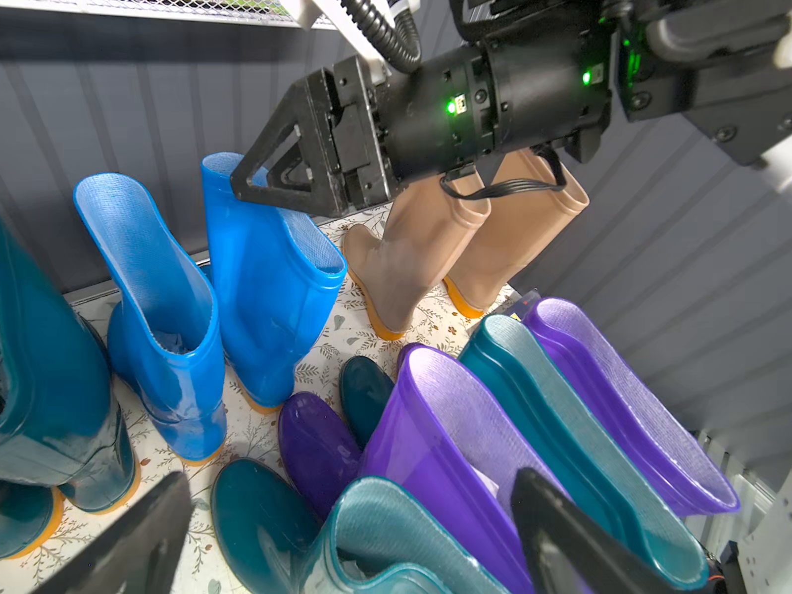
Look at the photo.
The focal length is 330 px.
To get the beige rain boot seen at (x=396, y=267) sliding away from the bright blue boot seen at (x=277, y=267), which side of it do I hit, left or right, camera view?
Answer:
Left.
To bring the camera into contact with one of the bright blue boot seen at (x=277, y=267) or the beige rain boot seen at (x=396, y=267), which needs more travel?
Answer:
The beige rain boot.
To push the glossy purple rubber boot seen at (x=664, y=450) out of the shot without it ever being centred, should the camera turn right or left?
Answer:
Left.
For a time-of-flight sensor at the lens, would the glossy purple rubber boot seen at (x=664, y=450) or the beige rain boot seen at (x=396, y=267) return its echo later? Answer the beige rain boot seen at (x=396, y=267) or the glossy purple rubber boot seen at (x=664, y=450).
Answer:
The beige rain boot.
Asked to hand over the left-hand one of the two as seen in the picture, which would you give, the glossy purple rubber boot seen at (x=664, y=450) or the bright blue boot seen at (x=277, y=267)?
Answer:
The bright blue boot.
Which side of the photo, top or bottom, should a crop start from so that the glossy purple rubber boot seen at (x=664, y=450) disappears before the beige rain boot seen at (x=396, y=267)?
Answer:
Bottom.
